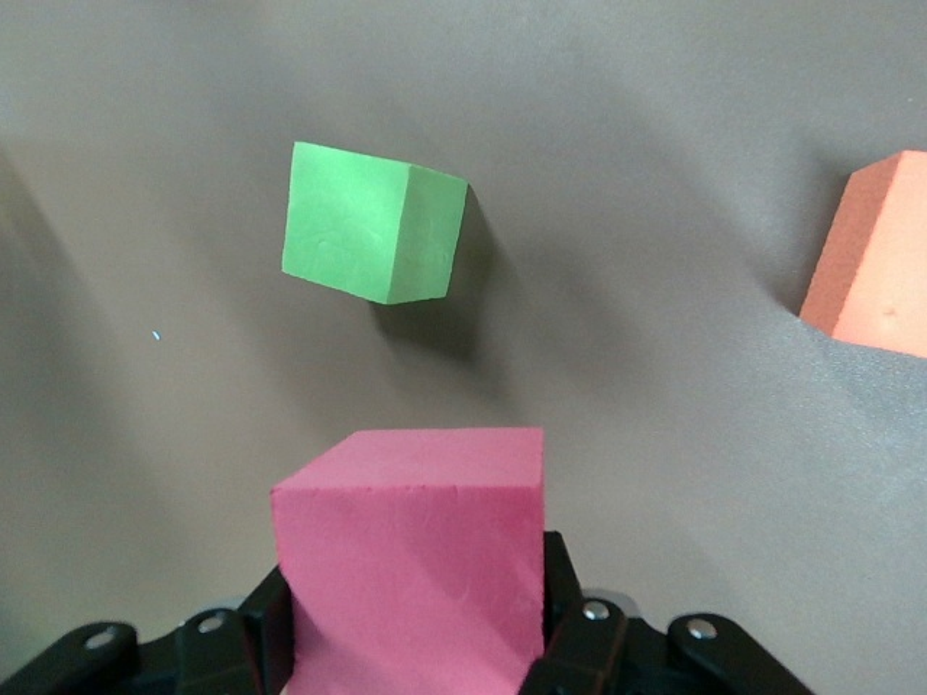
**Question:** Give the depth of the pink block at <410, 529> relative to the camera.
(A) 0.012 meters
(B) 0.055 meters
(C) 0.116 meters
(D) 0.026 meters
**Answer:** C

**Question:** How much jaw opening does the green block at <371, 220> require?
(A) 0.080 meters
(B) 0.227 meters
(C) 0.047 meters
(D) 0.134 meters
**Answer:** A

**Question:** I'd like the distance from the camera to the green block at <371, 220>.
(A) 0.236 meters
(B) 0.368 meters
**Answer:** A

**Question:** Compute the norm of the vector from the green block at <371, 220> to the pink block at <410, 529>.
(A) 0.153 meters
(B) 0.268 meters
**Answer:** A

